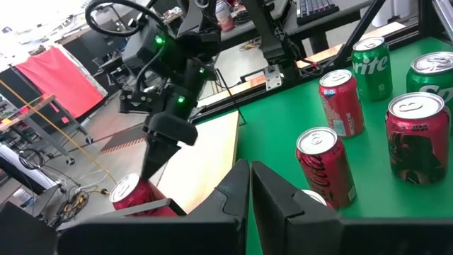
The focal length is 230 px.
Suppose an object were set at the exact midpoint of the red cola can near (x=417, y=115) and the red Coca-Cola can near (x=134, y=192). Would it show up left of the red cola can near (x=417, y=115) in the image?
yes

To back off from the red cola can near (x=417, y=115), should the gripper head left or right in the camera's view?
left

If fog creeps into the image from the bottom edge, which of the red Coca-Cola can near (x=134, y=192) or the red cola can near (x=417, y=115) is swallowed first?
the red Coca-Cola can

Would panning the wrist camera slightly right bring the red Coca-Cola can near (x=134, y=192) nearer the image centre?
no

